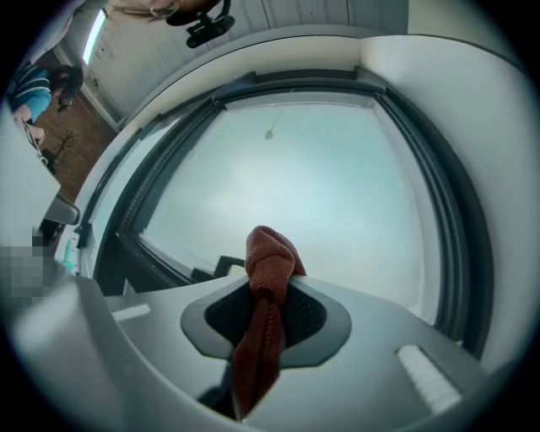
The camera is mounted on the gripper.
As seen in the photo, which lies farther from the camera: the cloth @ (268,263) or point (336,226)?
point (336,226)
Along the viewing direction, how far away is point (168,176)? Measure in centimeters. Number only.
40.3
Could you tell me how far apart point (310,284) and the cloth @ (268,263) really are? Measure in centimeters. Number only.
3.2
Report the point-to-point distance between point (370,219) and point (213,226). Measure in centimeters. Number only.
34.2
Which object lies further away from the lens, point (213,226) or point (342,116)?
point (342,116)
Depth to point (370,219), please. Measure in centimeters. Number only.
21.5
